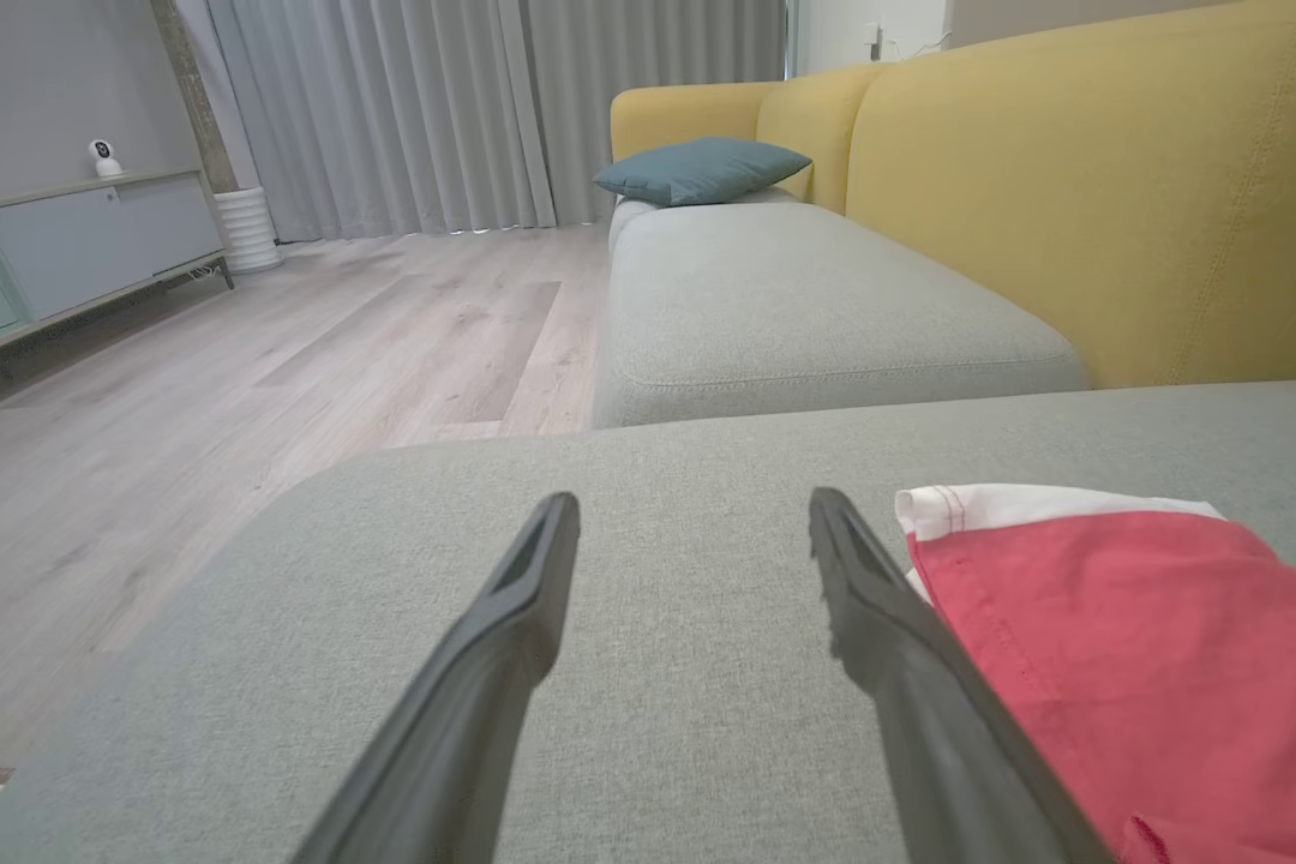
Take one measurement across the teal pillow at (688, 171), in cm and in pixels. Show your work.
Real size ≈ 64.4 cm
Opposite edges: (595, 178), (809, 163)
Size in pixels = sqrt((809 - 595)^2 + (178 - 163)^2) = 215 px
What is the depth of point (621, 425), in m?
0.639
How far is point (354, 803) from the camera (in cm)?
5.3
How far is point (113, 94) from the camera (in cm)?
225.7
